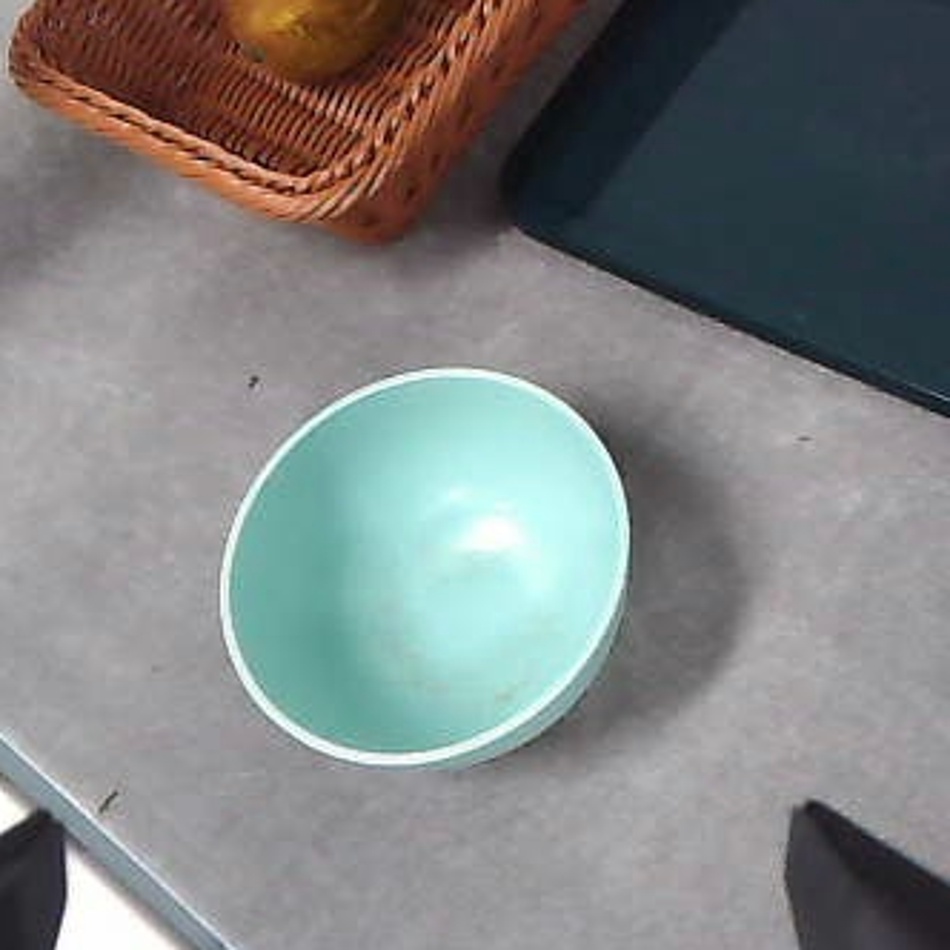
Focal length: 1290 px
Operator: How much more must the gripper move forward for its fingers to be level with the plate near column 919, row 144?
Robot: About 13.1 in
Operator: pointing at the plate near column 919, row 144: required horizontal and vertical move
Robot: Right by 6.3 in / up by 1.6 in
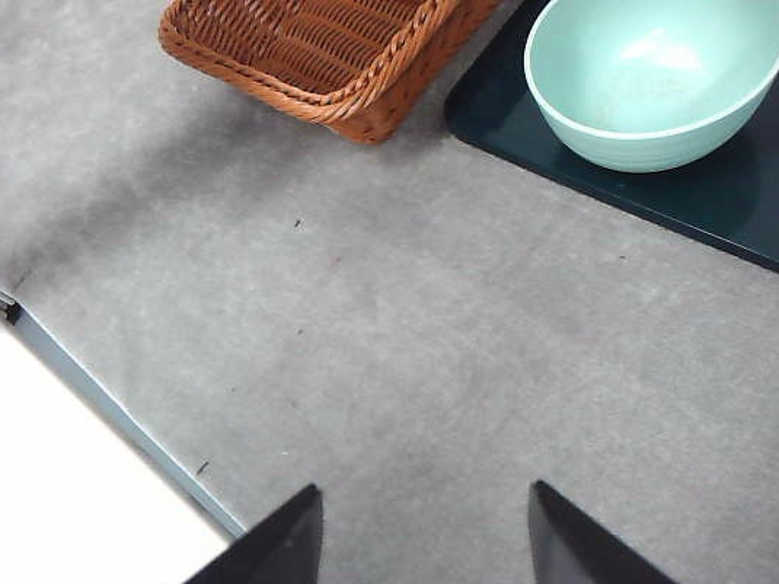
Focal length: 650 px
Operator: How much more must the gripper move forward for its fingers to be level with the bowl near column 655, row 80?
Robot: About 11.6 in
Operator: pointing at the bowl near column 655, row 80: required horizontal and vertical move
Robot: Right by 5.1 in / up by 3.1 in
